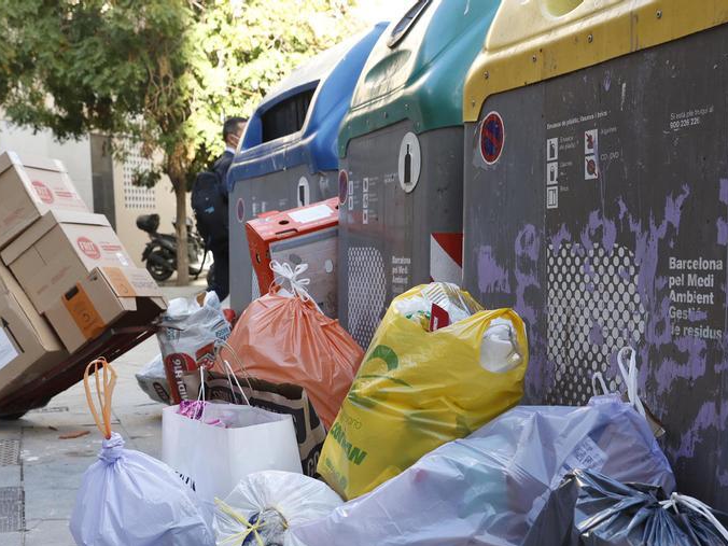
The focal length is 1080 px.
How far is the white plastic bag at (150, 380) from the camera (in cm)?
560.5
